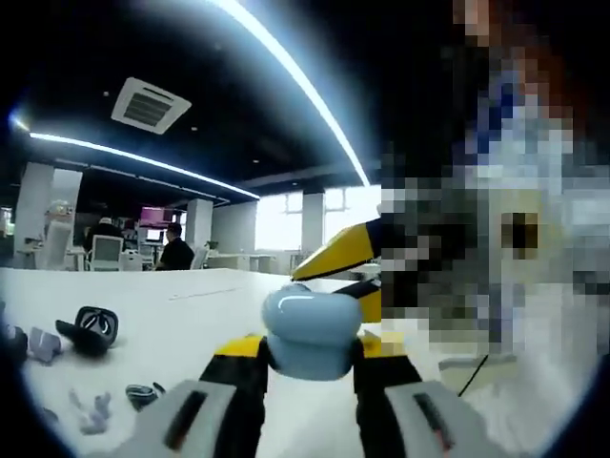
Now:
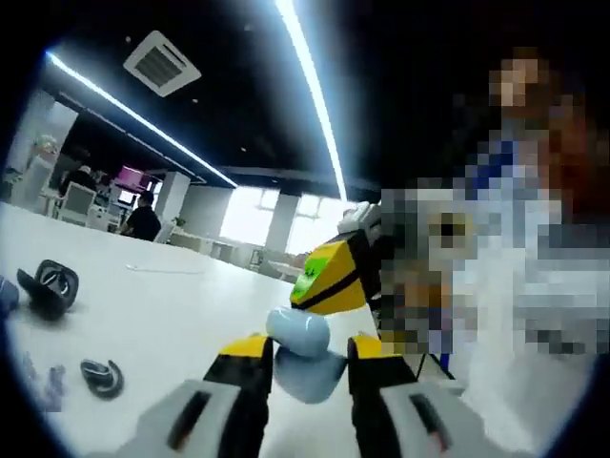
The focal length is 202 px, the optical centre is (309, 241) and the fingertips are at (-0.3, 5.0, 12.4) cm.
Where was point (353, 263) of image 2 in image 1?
[369, 248]
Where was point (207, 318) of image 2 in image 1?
[249, 328]
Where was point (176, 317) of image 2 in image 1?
[218, 333]
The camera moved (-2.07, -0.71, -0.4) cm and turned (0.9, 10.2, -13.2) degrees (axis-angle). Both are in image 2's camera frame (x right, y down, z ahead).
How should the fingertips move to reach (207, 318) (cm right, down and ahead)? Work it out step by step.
Match in image 1: (249, 328)
Lens distortion: too large to triangulate
Depth by eye ≈ 29.2 cm
Right of the camera ≈ -17.3 cm
Down from the camera ≈ 12.9 cm
Offset = (right, down, depth) - fingertips = (-17.3, 12.9, 29.2) - (-0.3, 5.0, 12.4) = (-17.0, 7.9, 16.8) cm
Would the fingertips close on that exact spot? no
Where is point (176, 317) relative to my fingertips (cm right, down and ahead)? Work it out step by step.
Match in image 1: (218, 333)
Lens distortion: too large to triangulate
Depth by eye ≈ 24.8 cm
Right of the camera ≈ -20.6 cm
Down from the camera ≈ 11.7 cm
Offset = (right, down, depth) - fingertips = (-20.6, 11.7, 24.8) - (-0.3, 5.0, 12.4) = (-20.3, 6.7, 12.4) cm
Would the fingertips close on that exact spot? no
